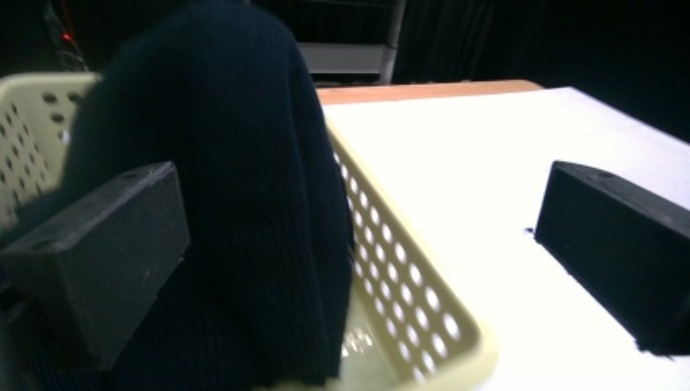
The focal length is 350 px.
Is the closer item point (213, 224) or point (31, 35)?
point (213, 224)

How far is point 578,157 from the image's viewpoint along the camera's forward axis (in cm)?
46.3

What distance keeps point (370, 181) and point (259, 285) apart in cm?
9.3

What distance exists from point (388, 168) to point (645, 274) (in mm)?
321

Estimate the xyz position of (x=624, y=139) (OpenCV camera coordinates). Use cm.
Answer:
(42.7, -8.7, 53.6)

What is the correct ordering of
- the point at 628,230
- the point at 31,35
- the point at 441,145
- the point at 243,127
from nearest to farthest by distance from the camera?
the point at 628,230
the point at 243,127
the point at 441,145
the point at 31,35

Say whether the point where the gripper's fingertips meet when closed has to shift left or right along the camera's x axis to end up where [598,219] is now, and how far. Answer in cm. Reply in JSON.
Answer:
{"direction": "right", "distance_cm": 4.4}

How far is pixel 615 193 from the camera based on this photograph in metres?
0.065

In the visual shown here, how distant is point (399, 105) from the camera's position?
1.697 feet

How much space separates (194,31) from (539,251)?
306 mm

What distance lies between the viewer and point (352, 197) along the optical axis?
0.754ft

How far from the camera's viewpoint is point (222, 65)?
133 mm

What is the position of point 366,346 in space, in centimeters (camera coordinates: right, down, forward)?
(1.3, 9.1, 21.3)

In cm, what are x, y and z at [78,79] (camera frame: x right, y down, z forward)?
(-20.5, -9.0, 26.9)

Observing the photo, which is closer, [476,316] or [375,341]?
[476,316]

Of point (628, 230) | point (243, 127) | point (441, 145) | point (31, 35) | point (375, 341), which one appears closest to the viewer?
point (628, 230)

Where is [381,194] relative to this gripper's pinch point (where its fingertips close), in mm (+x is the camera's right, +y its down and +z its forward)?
(16, 4, 92)

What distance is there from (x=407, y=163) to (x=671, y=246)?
1.112 feet

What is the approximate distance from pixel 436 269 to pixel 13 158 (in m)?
0.278

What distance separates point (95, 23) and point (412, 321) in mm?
1791

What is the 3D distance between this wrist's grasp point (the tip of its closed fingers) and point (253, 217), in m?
0.054

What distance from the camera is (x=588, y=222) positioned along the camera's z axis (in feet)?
0.229

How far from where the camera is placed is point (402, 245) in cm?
18.2

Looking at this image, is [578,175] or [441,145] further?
[441,145]

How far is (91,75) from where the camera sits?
27.5 centimetres

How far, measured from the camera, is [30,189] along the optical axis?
246 millimetres

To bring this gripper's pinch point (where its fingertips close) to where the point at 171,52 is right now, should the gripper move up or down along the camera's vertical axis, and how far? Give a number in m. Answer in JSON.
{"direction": "up", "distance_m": 0.049}
